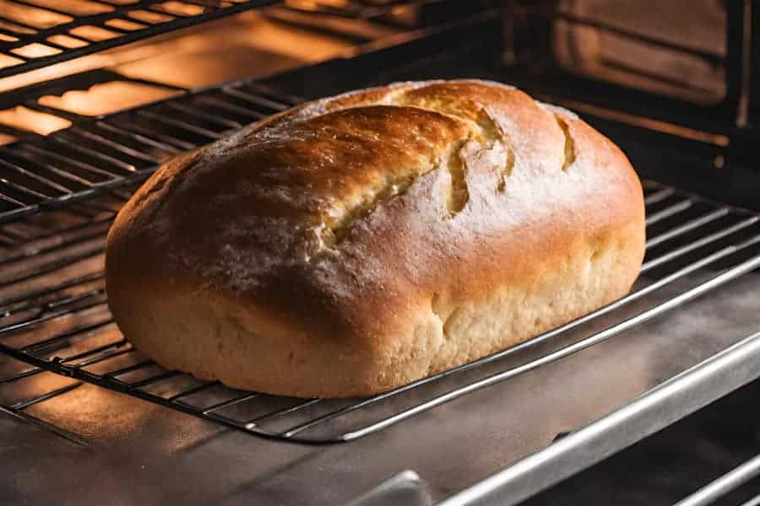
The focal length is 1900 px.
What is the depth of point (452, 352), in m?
0.851
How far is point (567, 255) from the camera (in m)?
0.884
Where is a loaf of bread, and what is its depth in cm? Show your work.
Location: (376, 240)
Edge pixels: (110, 287), (637, 194)
Size in the image = sqrt((637 - 110)^2 + (287 - 194)^2) = 535 px
Physical size ≈ 24.0 cm
Distance = focal length * physical size / size in the image = 1900 * 24.0 / 535 = 85.2 cm
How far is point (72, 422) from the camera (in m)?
0.840
